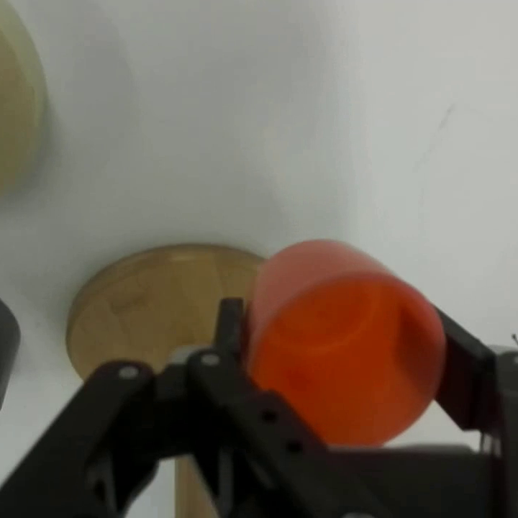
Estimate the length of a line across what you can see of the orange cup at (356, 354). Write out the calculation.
True size ≈ 6.2 cm
Edges: (259, 271), (423, 411)
Apparent size = √((423 - 259)² + (411 - 271)²) = 216 px
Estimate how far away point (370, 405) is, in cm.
16.0
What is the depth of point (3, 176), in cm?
24.0
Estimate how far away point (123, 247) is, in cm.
30.0
